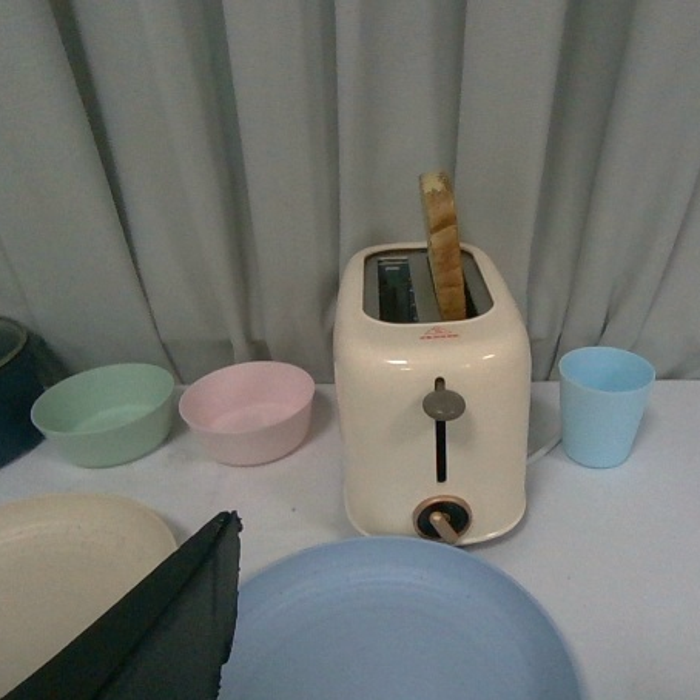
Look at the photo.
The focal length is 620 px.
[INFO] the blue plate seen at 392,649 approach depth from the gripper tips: 15.8 cm
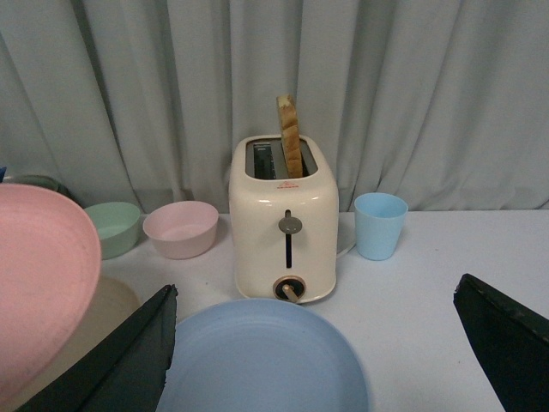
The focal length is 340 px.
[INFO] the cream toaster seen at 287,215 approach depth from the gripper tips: 23.6 cm
